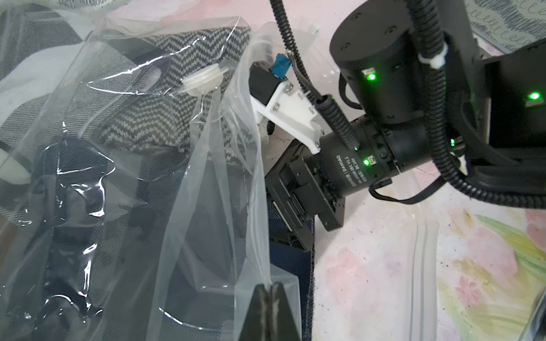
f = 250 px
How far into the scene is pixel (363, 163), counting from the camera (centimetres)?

19.3 centimetres

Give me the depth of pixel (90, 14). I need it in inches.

16.0 inches

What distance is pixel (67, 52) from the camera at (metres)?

0.331 metres

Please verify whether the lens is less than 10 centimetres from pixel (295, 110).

No

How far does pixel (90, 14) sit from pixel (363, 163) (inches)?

19.5 inches

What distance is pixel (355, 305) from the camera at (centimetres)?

29.7 centimetres

